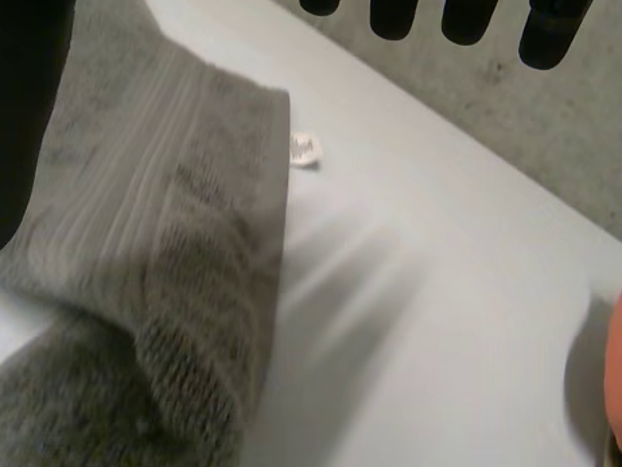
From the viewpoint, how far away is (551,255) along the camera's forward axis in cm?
44.6

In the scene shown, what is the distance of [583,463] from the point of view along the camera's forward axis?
0.260 metres

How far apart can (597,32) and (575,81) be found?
4.9 centimetres

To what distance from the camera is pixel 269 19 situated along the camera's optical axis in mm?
586

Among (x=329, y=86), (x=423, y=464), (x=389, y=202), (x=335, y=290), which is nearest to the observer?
(x=423, y=464)

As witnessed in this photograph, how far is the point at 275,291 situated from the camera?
253mm

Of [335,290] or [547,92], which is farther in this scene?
[547,92]

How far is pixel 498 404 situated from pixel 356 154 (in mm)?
219

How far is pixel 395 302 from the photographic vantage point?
0.961 feet

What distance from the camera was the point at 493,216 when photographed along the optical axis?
0.452 meters

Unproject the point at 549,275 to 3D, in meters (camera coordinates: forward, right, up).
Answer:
(0.411, 0.183, -0.032)

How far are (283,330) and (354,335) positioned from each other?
3.8cm

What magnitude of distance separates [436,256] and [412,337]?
0.091 metres

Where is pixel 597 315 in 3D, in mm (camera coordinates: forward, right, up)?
(390, 208, -60)

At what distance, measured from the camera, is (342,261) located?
0.300 metres

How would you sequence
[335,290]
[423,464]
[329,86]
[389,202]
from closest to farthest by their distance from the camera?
[423,464] < [335,290] < [389,202] < [329,86]

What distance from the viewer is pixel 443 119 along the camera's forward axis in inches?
23.82

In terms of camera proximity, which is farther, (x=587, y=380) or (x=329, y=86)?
(x=329, y=86)

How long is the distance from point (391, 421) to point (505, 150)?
0.453m

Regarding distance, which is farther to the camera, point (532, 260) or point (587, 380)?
point (532, 260)

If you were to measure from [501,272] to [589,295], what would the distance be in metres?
0.092

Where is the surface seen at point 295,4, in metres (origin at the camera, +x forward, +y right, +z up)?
(0.647, -0.019, 0.282)

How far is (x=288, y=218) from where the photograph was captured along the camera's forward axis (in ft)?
1.015
